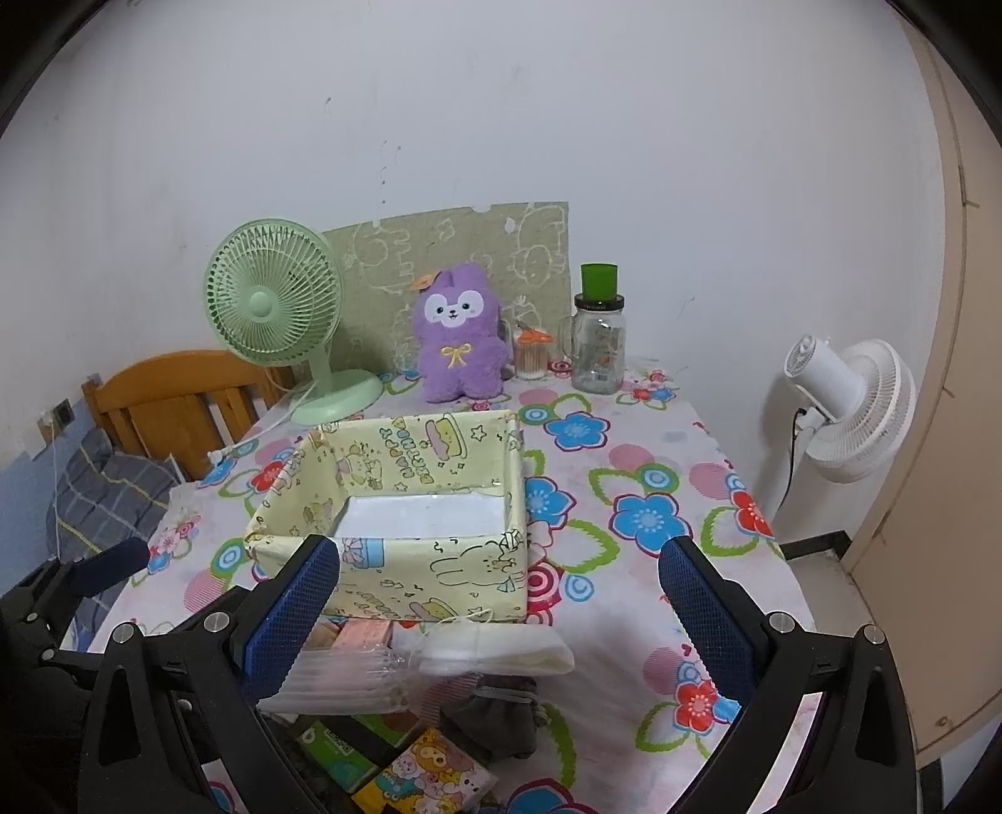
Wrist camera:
0.16m of clearance, enough for the purple plush toy? yes
i need the depth for the green lid
Give it in m. Just the number. 0.486
How far is the purple plush toy from where the picture was taken (m)? Just the number. 0.553
